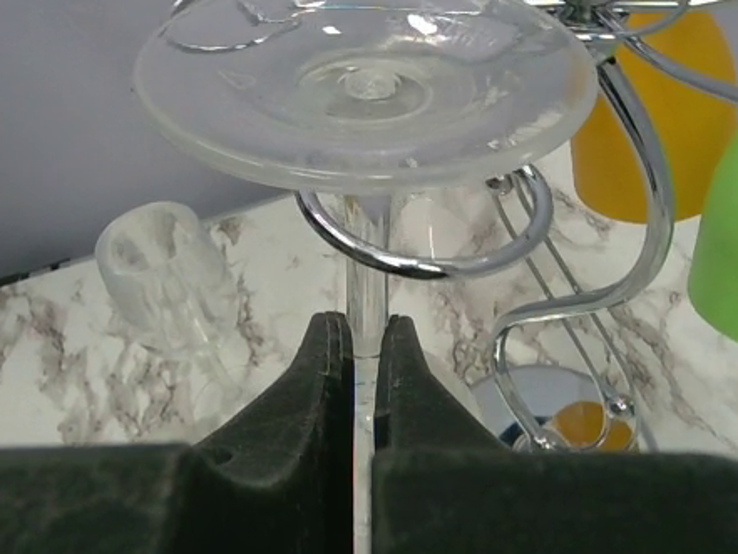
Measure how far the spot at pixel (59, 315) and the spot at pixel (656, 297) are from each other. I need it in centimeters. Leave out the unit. 50.4
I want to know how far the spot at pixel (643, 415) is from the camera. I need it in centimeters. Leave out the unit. 43.4
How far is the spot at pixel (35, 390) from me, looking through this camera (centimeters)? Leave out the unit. 53.6
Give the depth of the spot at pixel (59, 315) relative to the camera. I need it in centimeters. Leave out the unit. 58.8
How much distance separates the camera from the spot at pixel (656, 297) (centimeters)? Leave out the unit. 50.1
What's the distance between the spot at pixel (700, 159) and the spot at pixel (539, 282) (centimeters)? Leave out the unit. 25.8
